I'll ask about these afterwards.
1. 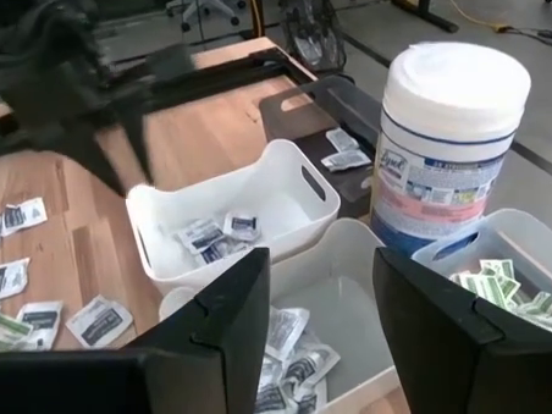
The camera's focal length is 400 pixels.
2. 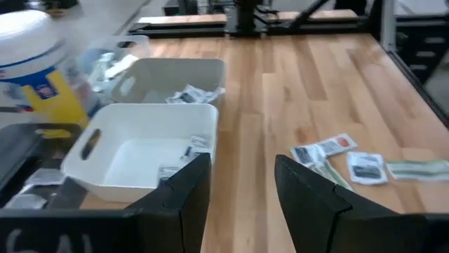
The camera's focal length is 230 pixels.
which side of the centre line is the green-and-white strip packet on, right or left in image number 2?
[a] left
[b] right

[b] right

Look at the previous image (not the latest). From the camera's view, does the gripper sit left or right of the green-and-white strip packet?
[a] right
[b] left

[a] right

